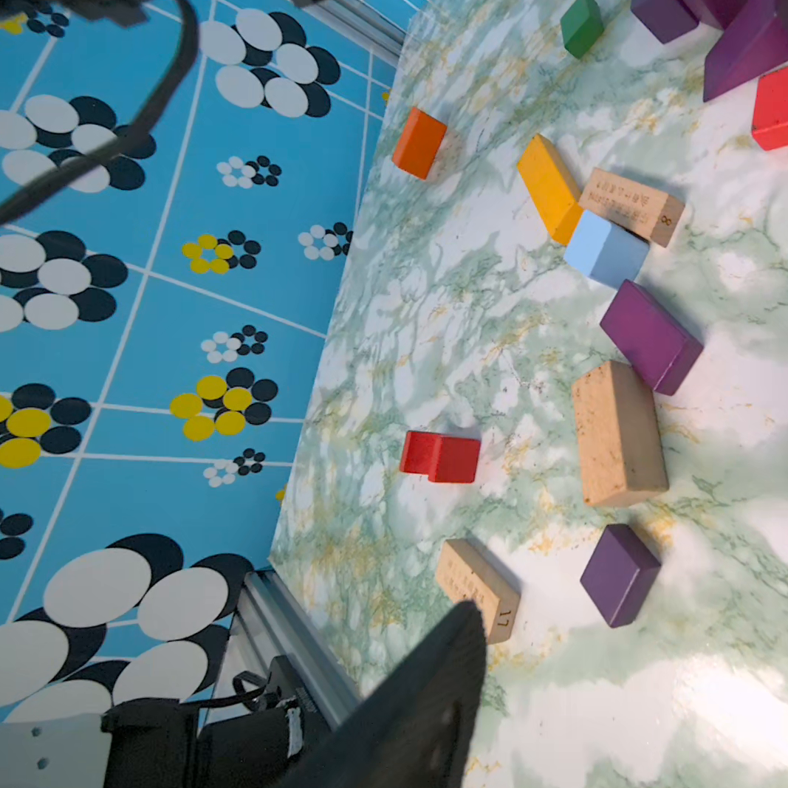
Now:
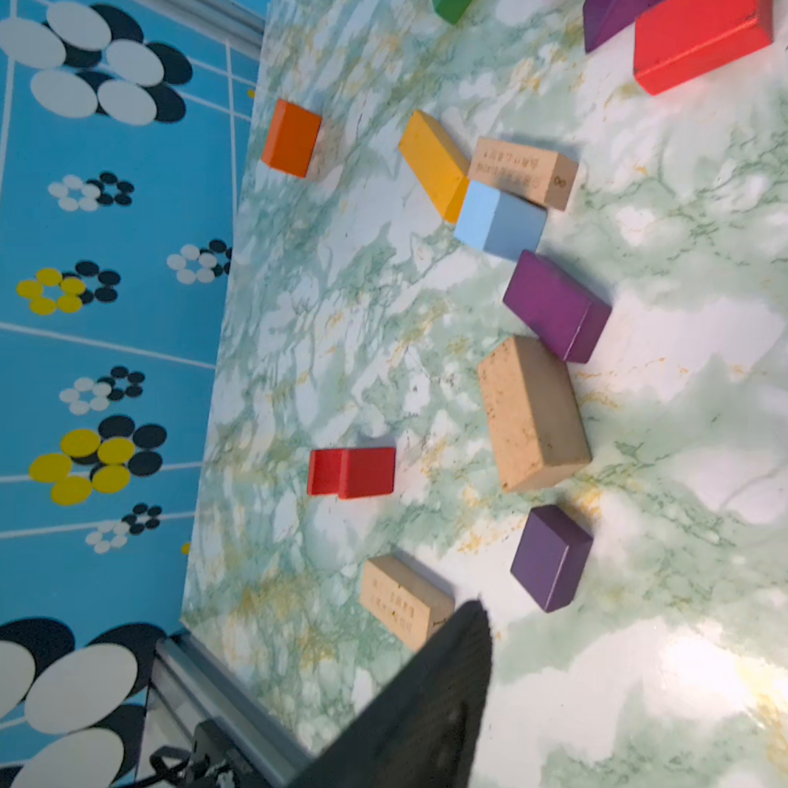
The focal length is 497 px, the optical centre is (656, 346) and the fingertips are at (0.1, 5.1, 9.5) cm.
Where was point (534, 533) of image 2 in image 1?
[606, 549]
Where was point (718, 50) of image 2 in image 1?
out of view
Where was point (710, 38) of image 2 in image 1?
out of view
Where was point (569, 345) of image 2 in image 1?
[659, 377]
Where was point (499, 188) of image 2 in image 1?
[609, 219]
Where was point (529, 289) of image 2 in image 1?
[627, 317]
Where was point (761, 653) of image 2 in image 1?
out of view
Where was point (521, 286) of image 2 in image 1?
[619, 313]
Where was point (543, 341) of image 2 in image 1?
[635, 369]
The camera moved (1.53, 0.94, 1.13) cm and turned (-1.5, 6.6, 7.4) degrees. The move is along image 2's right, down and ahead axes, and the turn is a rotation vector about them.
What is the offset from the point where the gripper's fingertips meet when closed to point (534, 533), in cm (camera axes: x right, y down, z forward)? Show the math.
Same point in image 1: (606, 549)
Lens distortion: small
Without the rotation = (606, 549) rotated by (1.5, -6.6, -7.4) degrees = (574, 545)
Parallax in x = 574 − 534 = 40 px
Pixels from centre = 574 − 656 = -82 px
Depth = (focal length × move right − pixels from centre × move ahead) ÷ parallax = (497 × 1.53 − (-82) × 1.13) ÷ 40 = (760.41 − (-92.66)) ÷ 40 = 853.07 ÷ 40 = 21.3 cm
Right of the camera ≈ -5.3 cm
Down from the camera ≈ 7.5 cm
Offset = (right, down, depth) − fingertips = (-5.3, 7.5, 21.3) − (0.1, 5.1, 9.5) = (-5.4, 2.4, 11.8) cm
If I closed now, would that point be between the fingertips? no
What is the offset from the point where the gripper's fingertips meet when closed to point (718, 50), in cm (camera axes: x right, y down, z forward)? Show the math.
Same point in image 1: out of view, so can't triangulate
Depth ≈ 20.0 cm
Right of the camera ≈ 2.5 cm
Down from the camera ≈ -11.1 cm
Offset = (right, down, depth) − fingertips = (2.5, -11.1, 20.0) − (0.1, 5.1, 9.5) = (2.4, -16.2, 10.5) cm
If I closed now, would that point be between the fingertips? no
